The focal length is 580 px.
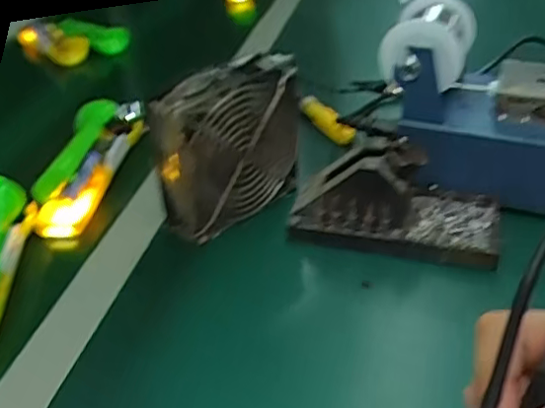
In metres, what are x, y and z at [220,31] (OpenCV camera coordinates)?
(-0.098, -0.327, 1.105)

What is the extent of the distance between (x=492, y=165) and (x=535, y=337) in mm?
281

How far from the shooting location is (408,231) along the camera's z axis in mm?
461

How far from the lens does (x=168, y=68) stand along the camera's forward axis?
125.9cm

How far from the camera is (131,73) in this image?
130.4 cm

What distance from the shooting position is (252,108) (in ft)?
1.490

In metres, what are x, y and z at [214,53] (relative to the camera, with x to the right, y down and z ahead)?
(-0.115, -0.300, 1.164)

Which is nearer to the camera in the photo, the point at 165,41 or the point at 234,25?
the point at 234,25

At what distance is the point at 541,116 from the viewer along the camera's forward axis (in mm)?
458

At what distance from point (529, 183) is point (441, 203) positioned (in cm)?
7.1

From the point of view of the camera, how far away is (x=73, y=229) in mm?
501

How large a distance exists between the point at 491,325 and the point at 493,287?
228mm

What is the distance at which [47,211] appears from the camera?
20.24 inches

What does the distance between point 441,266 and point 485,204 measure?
7.7cm

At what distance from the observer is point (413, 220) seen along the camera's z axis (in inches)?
18.55

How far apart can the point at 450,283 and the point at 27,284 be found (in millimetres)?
361

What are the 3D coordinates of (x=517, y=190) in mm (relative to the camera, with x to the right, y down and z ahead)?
(203, -11, 483)

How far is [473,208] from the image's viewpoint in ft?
1.558

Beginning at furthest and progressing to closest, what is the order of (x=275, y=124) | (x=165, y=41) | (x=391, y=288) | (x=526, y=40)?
(x=165, y=41)
(x=526, y=40)
(x=275, y=124)
(x=391, y=288)

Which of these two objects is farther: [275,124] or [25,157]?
[25,157]

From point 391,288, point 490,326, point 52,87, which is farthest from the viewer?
point 52,87

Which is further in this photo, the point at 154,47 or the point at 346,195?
the point at 154,47

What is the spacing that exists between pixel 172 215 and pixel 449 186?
234mm
